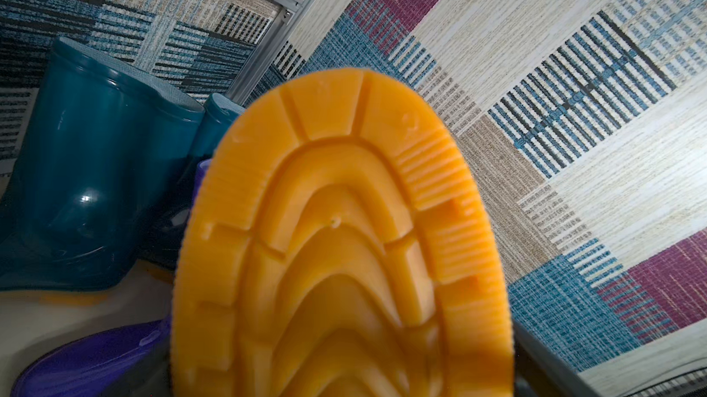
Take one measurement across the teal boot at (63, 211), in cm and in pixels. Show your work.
Physical size ~ 25.9 cm
Opposite edges: (23, 288), (137, 69)
Size in the image = sqrt((137 - 23)**2 + (288 - 69)**2) = 247 px
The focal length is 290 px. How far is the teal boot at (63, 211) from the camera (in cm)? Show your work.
Distance = focal length * physical size / size in the image = 290 * 25.9 / 247 = 30.4 cm
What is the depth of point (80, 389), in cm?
28.4
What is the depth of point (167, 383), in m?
0.07
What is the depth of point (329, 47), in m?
0.62
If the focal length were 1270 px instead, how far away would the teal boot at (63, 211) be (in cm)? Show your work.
Distance = focal length * physical size / size in the image = 1270 * 25.9 / 247 = 133.2 cm
